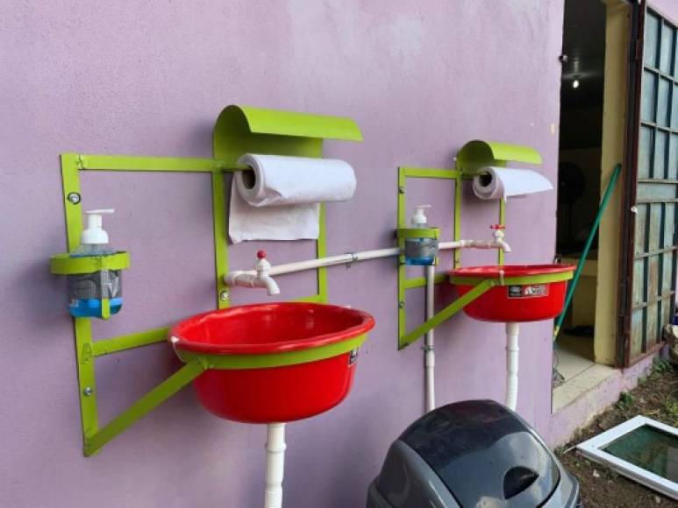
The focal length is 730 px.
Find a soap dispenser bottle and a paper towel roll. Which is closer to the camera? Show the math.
Soap dispenser bottle: at (97, 280), depth ≈ 124.0 cm
Paper towel roll: at (285, 196), depth ≈ 144.8 cm
Comparison: 124.0 < 144.8
Answer: soap dispenser bottle
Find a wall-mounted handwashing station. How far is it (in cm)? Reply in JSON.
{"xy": [487, 279], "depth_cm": 191.3}
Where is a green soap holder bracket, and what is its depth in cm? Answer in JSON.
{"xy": [224, 160], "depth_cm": 150.7}
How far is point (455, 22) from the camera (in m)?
2.04
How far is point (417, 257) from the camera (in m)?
1.85
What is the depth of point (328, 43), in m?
1.69
